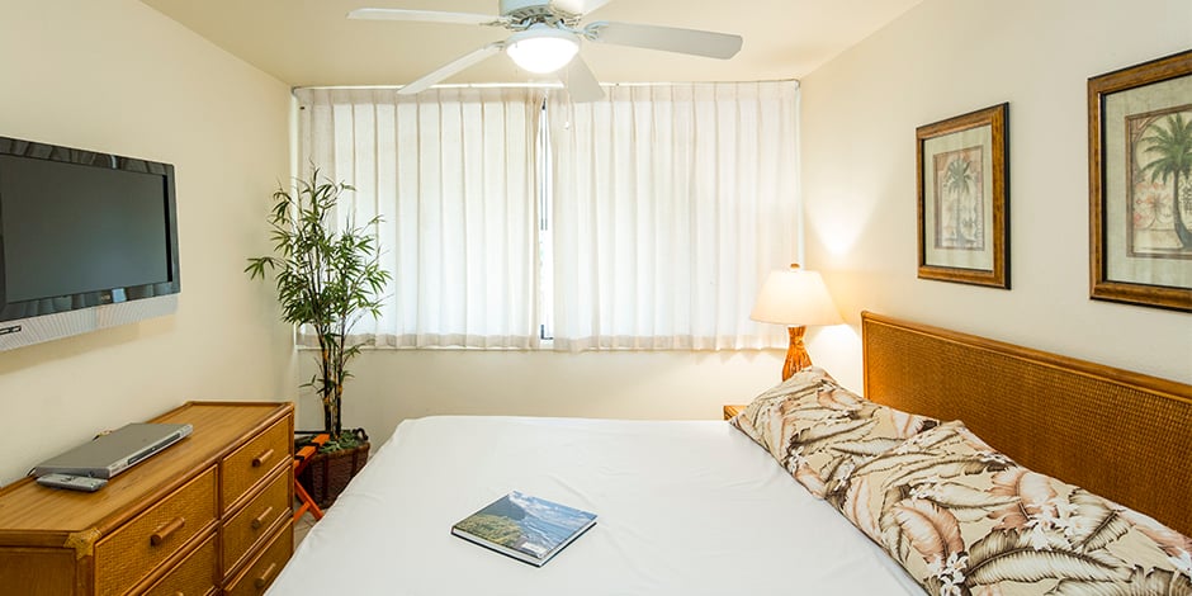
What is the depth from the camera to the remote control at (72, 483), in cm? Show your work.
Edge pixels: (36, 478), (104, 486)
Real span across the view ≈ 20.6 cm
Span in pixels = √((104 - 36)² + (486 - 478)²) = 68 px
Focal length ≈ 610 px
Distance = focal length × real span / span in pixels = 610 × 20.6 / 68 = 184.8 cm
